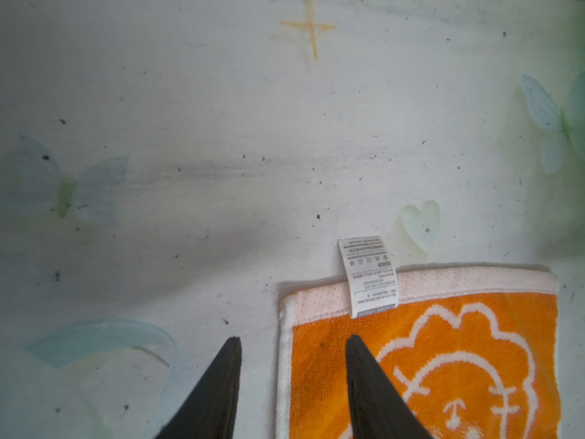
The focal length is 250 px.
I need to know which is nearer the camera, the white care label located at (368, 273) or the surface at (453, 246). white care label located at (368, 273)
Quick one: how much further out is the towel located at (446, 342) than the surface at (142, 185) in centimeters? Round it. 6
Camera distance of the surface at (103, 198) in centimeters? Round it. 11
